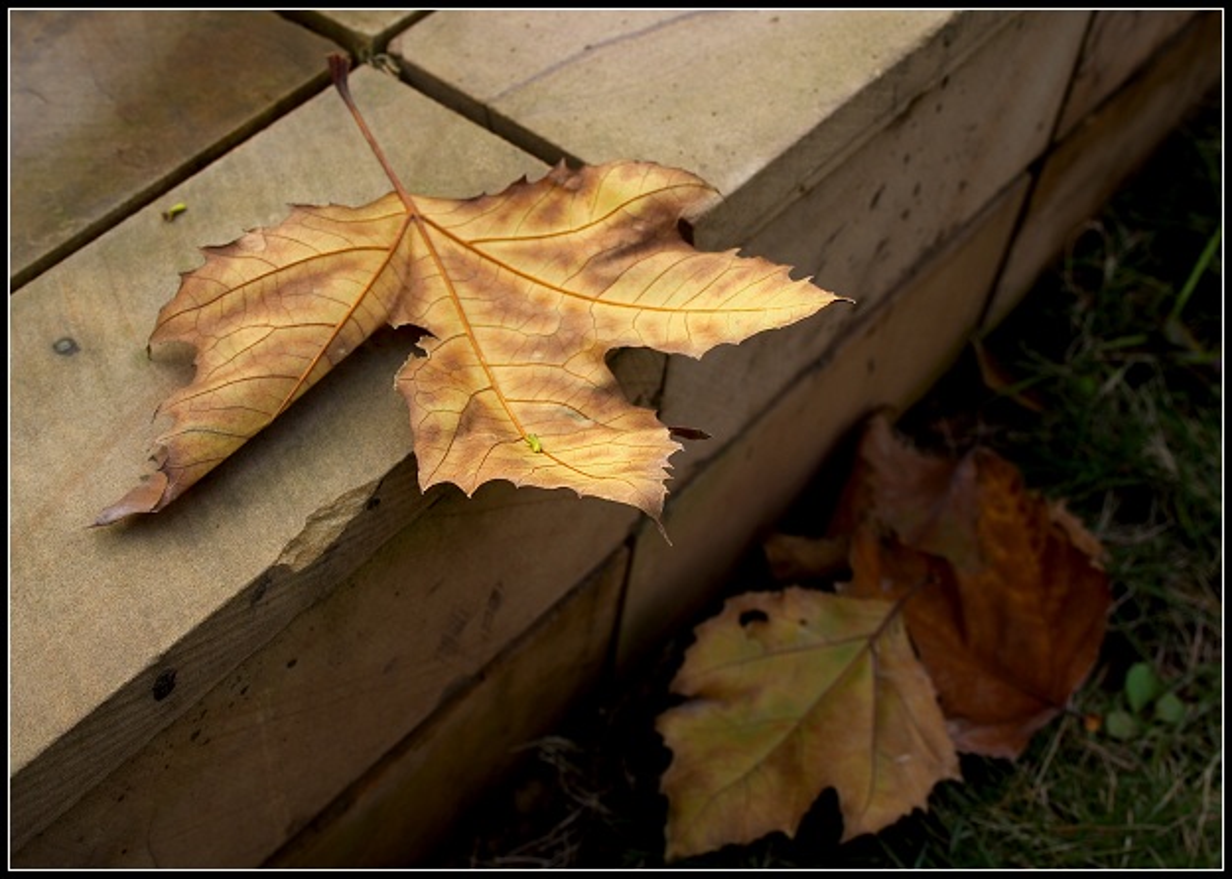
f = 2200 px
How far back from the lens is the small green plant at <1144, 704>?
80.6 cm
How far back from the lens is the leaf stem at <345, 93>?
63.4 cm
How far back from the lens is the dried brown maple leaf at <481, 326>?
58.7 cm
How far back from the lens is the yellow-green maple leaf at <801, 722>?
73.2 cm
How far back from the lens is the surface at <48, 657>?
54.7 cm
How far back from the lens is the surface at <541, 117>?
64.8 cm
